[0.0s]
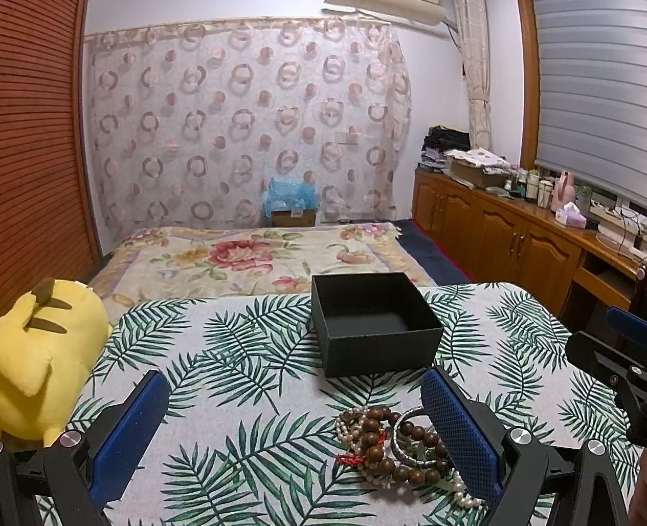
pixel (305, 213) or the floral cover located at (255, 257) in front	the floral cover located at (255, 257)
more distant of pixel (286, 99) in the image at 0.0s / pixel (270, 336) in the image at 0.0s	pixel (286, 99) in the image at 0.0s
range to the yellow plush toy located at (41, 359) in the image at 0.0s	35cm
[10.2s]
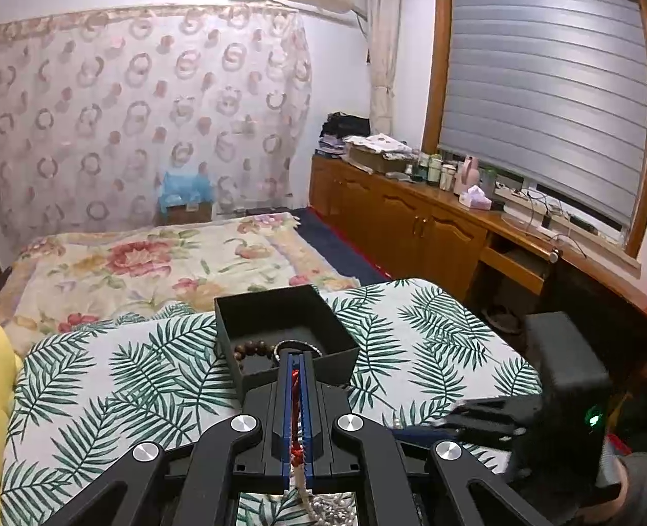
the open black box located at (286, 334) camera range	40cm
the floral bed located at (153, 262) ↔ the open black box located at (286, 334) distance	89cm
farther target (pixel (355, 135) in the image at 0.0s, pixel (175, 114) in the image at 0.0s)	pixel (355, 135) in the image at 0.0s
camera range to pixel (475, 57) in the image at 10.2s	152cm
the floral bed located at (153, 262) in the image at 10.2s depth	106cm
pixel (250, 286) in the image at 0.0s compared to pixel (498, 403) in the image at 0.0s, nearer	pixel (498, 403) in the image at 0.0s
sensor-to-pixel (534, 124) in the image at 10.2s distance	134cm
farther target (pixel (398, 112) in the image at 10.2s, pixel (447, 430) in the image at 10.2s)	pixel (398, 112) in the image at 10.2s
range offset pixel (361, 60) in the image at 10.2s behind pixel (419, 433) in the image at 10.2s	197cm
